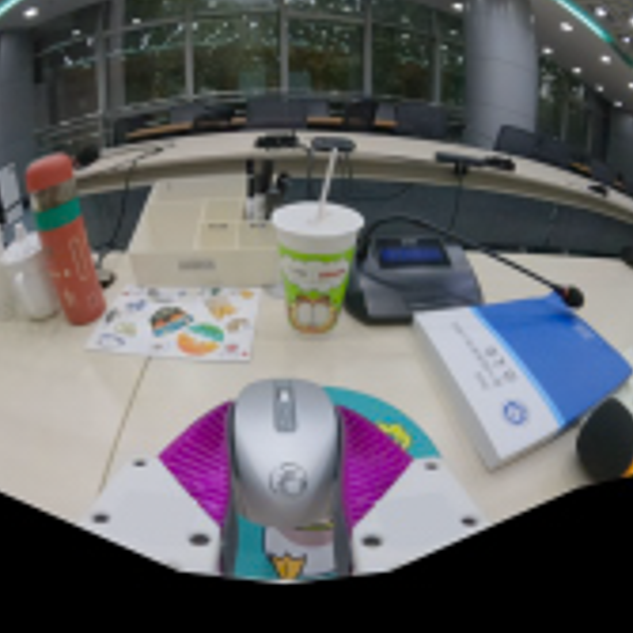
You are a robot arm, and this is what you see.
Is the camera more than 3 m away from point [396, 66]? Yep.
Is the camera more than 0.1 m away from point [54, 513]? Yep.
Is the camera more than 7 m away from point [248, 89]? Nope.
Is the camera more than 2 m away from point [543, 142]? Yep.
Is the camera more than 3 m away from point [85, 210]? Nope.
